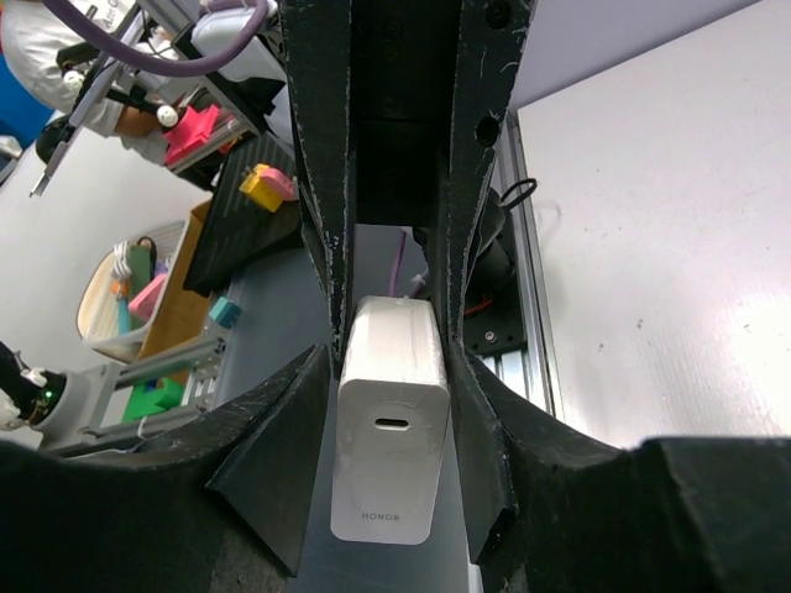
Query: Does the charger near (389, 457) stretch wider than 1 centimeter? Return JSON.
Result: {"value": true}
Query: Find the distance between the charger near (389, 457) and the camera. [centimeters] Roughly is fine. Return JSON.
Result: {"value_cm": 14}
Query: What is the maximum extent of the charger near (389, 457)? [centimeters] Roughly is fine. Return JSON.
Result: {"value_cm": 8}
